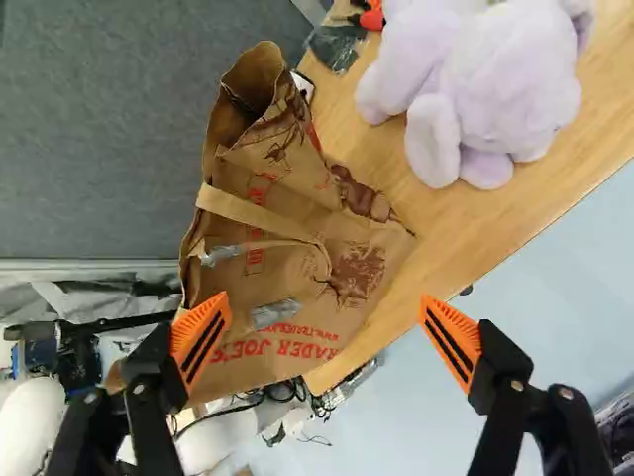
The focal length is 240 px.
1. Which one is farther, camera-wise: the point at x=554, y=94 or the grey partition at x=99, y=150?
the grey partition at x=99, y=150
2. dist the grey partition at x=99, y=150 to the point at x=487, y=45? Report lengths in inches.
27.1 inches
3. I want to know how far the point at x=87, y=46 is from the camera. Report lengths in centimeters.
38.2 centimeters
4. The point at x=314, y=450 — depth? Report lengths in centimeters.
138.6 centimeters
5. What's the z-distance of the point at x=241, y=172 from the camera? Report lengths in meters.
0.233 meters
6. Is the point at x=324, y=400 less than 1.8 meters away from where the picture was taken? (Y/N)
Y
